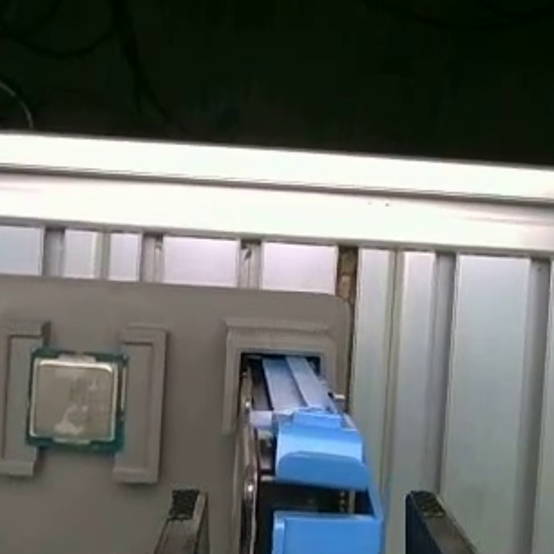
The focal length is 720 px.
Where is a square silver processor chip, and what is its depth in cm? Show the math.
Position in the image: (75, 404)
Edges: (72, 444), (78, 355)
Size in the image = √((78 - 72)² + (444 - 355)²) = 89 px
True size ≈ 3.4 cm
Depth = focal length · true size / size in the image = 720 · 3.4 / 89 = 27.5 cm
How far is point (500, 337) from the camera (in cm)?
29.5
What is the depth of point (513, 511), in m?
0.295
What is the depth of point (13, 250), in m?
0.290
